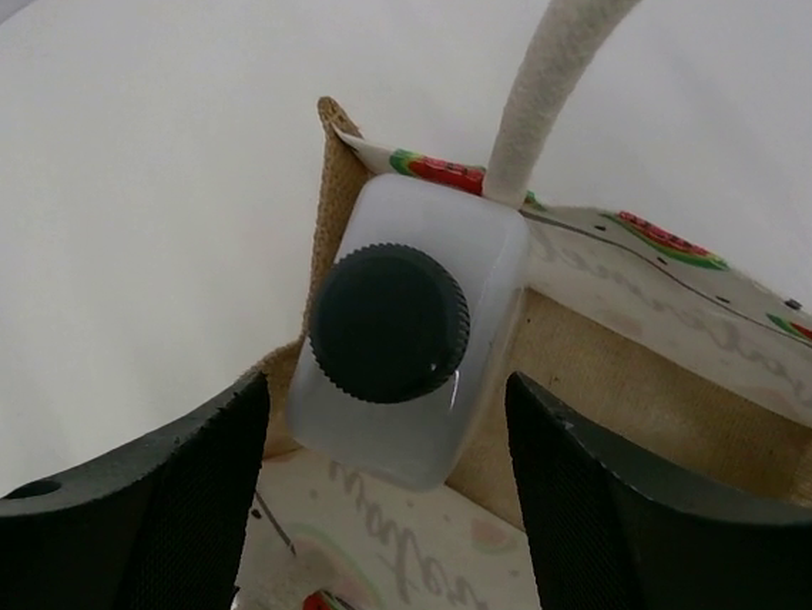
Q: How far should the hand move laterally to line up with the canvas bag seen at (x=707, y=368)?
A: Maybe 137 mm to the right.
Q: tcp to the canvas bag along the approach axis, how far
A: Something like 52 mm.
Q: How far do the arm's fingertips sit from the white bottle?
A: My estimate: 35 mm.
